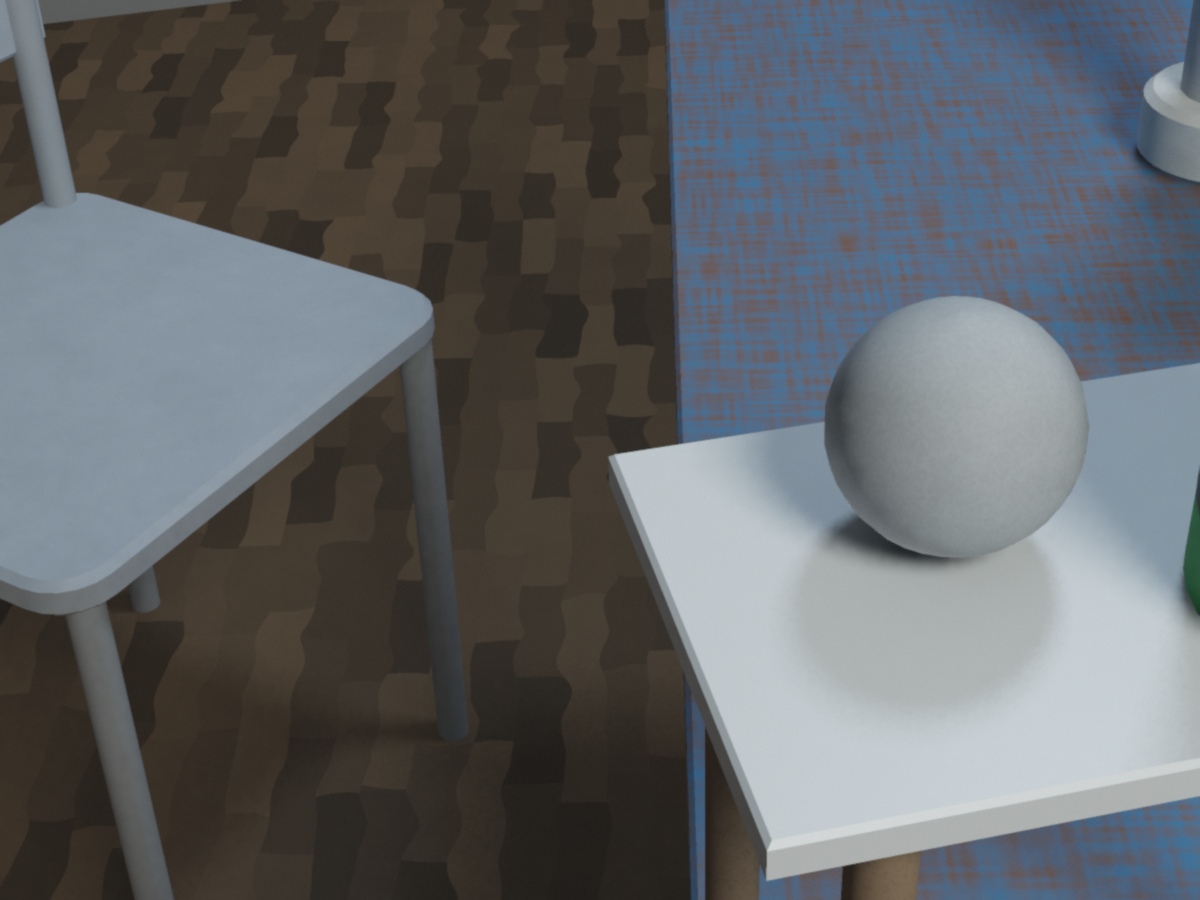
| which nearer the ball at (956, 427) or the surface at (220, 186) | the ball at (956, 427) |
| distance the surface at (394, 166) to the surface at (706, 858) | 244 cm |
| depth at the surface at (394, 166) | 277 cm |
